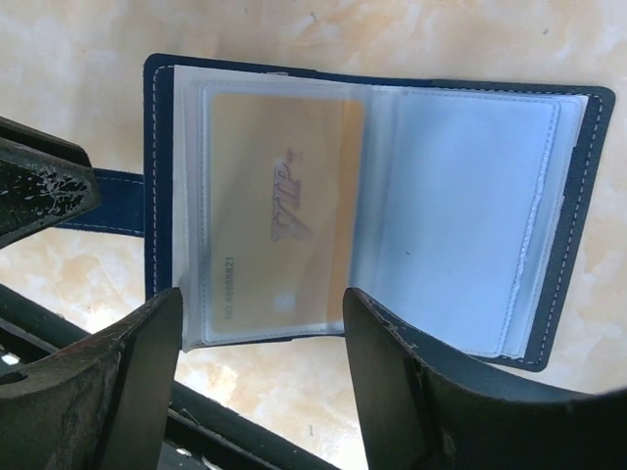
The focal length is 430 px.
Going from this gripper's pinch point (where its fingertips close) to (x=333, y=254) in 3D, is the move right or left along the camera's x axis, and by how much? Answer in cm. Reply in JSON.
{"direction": "right", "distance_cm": 2.5}

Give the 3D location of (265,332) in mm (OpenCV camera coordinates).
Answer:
(-19, 37, 162)

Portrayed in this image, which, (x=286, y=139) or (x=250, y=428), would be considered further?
(x=250, y=428)

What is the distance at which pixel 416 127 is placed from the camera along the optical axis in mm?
151

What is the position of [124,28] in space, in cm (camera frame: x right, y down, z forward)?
(-7.7, -8.4, 16.5)

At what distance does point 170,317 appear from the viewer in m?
0.124

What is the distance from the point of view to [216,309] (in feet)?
0.500

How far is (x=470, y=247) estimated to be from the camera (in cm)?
15.8

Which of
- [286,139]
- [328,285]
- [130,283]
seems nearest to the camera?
[286,139]

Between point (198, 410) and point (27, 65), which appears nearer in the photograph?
point (27, 65)

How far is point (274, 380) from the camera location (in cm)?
19.4

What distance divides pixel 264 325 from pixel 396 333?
71mm

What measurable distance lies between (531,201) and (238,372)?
0.141m

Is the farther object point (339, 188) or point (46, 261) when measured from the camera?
point (46, 261)

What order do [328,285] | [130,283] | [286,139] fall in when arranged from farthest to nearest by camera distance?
[130,283] > [328,285] > [286,139]

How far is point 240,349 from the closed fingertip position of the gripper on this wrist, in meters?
0.057

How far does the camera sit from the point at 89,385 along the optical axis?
0.223ft

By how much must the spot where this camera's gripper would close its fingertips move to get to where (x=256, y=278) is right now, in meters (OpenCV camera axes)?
(-0.003, -0.006, 0.006)

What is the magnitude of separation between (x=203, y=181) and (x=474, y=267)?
0.102m

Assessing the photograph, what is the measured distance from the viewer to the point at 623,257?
0.528ft

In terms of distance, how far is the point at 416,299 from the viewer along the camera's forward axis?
16.5cm

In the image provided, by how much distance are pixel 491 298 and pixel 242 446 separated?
0.463 ft

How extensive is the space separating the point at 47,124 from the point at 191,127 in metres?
0.095

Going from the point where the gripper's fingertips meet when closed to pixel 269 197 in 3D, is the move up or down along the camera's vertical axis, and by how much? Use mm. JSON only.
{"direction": "up", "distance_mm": 35}

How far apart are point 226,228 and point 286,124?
41 mm

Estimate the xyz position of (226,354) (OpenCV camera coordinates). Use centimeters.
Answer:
(-4.1, 5.6, 19.5)

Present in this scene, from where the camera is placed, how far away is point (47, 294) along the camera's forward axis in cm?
20.2
